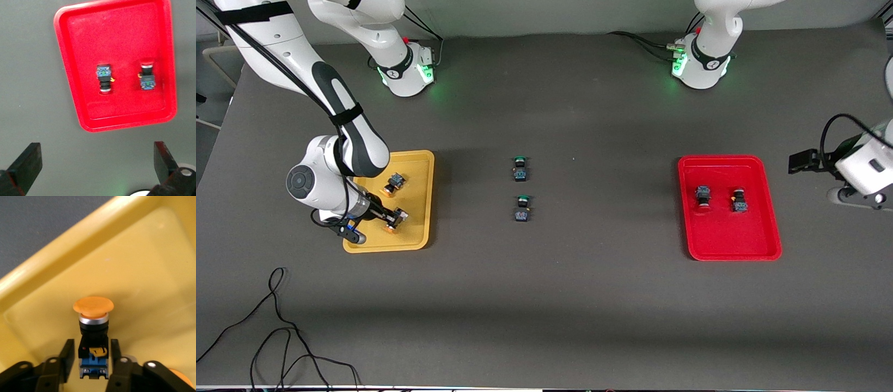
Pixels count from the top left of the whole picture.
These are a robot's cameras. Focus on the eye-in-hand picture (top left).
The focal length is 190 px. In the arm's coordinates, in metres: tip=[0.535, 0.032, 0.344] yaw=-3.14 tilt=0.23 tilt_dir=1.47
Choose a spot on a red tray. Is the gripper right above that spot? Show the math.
Red tray: at (114, 119)
Spot straight below the gripper: (109, 64)
Error right in the picture ≈ 0.011 m
Error up in the picture ≈ -0.164 m
Picture right, in the arm's axes = (cos(yaw), sin(yaw)) = (cos(-3.14), sin(-3.14)) = (-1.000, -0.002)
Picture up, in the arm's axes = (-sin(yaw), cos(yaw)) = (0.002, -1.000)
Move = error right × picture right + error up × picture up = 0.011 × (-1.000, -0.002) + (-0.164) × (0.002, -1.000) = (-0.011, 0.164) m
Target = tip + move = (0.535, 0.032) + (-0.011, 0.164) = (0.524, 0.196) m
Distance to move = √((-0.011)² + 0.164²) = 0.164 m
Lined up (within 0.02 m)? 0.164 ≥ 0.02, so no
